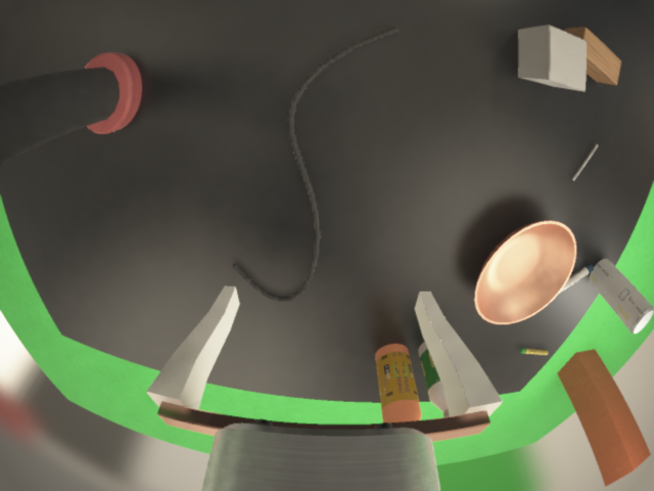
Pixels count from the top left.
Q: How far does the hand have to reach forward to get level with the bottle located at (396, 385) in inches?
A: Something like 3.7 inches.
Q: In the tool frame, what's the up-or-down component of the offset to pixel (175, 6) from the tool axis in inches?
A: Roughly 7.7 inches up.
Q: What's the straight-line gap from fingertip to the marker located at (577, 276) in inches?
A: Estimated at 17.3 inches.
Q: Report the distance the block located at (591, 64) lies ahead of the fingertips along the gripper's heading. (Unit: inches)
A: 5.5 inches.
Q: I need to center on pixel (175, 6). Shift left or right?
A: Pretty sure it's left.
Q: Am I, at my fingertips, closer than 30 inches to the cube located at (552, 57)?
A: yes
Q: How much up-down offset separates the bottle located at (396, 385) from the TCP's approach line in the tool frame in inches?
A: It's 9.6 inches down.
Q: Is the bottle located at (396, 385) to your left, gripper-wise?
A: no
